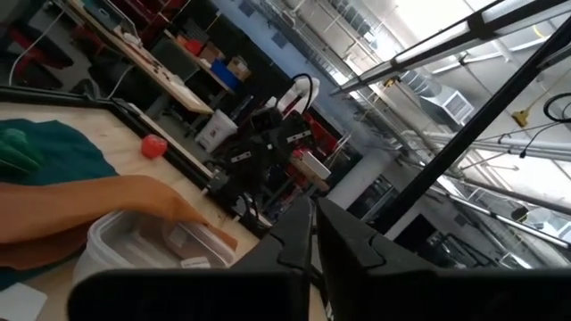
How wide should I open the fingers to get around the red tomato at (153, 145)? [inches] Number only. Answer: 2.0
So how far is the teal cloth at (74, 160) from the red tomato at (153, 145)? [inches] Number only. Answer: 8.6
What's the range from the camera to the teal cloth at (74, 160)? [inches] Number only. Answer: 17.3
